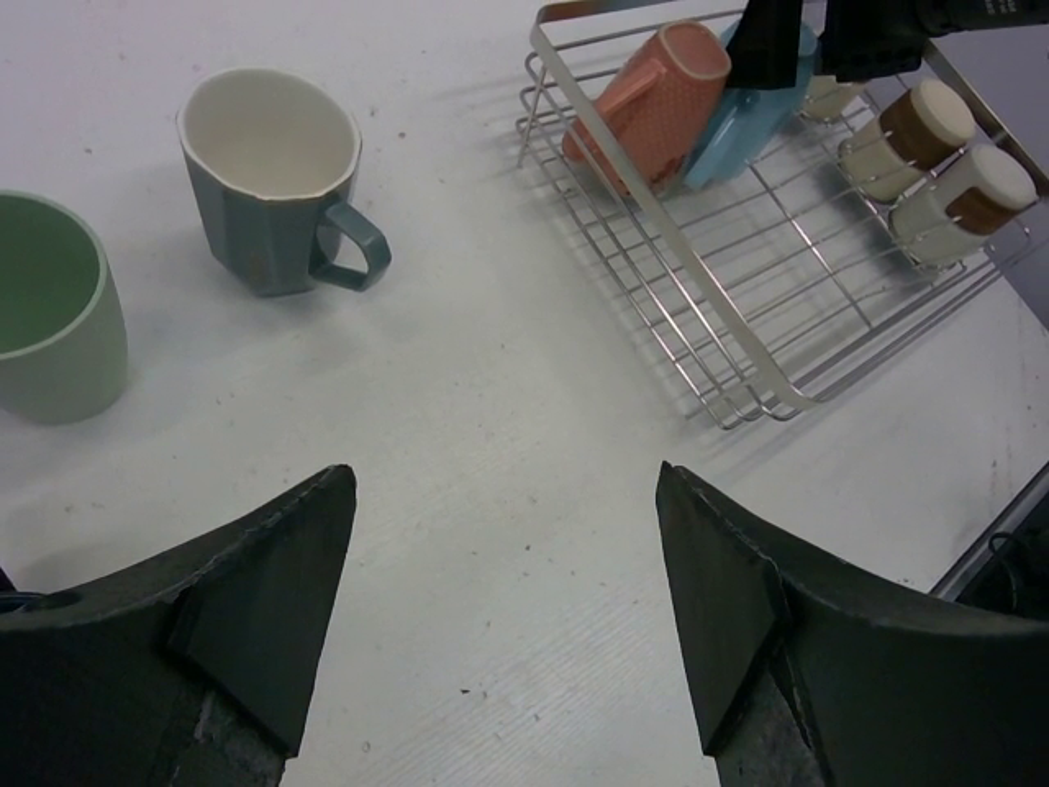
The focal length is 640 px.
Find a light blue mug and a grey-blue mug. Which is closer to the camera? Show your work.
Light blue mug: pixel (748, 118), depth ≈ 45.0 cm
Grey-blue mug: pixel (271, 148), depth ≈ 31.9 cm
Comparison: 31.9 < 45.0
Closer to the camera: grey-blue mug
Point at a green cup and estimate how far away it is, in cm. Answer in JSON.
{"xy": [63, 340], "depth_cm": 24.9}
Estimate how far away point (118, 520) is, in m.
0.320
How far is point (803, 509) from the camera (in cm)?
46.8
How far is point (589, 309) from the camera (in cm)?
46.9
